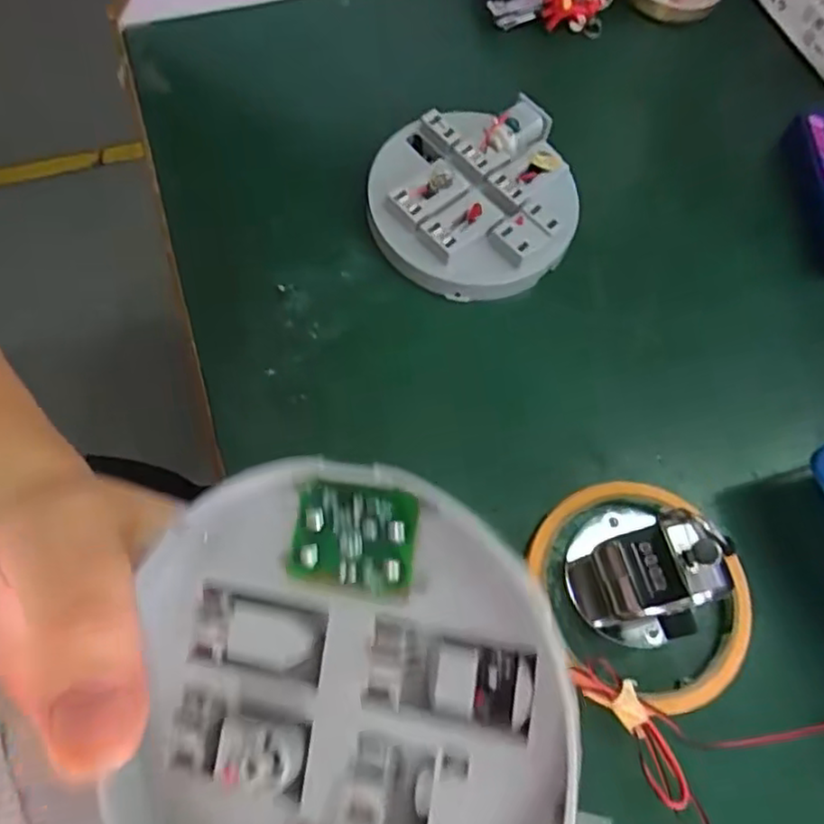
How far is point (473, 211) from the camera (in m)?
0.315
